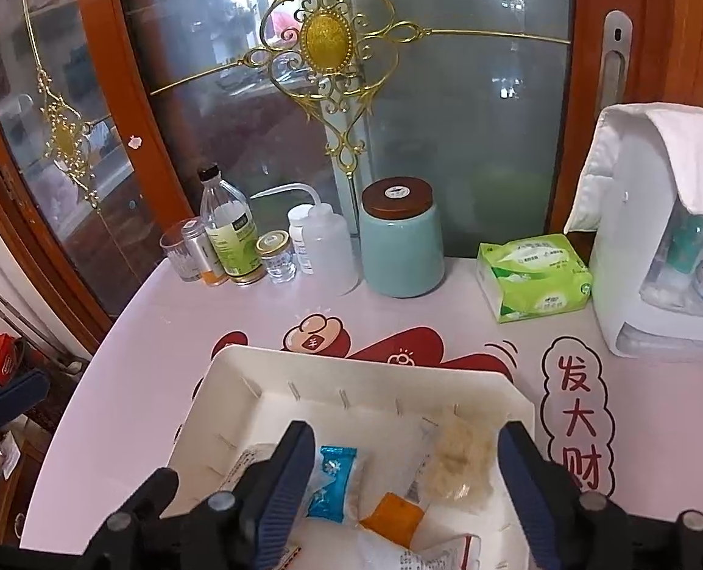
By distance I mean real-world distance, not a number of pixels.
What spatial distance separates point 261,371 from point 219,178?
28.1 centimetres

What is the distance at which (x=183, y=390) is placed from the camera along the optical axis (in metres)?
0.460

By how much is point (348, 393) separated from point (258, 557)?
321 millimetres

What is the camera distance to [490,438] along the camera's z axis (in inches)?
11.86

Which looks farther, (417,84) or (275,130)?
(275,130)

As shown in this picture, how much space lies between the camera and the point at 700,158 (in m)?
0.186

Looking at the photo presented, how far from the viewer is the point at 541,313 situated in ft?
1.382

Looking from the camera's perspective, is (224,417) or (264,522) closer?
(264,522)

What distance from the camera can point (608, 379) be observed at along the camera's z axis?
13.72 inches

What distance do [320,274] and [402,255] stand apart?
0.422 feet

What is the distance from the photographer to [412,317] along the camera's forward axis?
0.477m

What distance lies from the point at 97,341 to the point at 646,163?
1.541 metres

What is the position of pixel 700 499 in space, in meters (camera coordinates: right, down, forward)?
(0.363, 0.217, 0.209)

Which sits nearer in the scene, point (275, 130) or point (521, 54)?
point (521, 54)

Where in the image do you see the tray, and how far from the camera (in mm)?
[234,373], 393 mm

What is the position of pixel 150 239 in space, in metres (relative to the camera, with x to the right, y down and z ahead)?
(-0.470, -0.117, 0.776)

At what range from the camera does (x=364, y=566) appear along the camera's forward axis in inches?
8.99

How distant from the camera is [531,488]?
74 mm
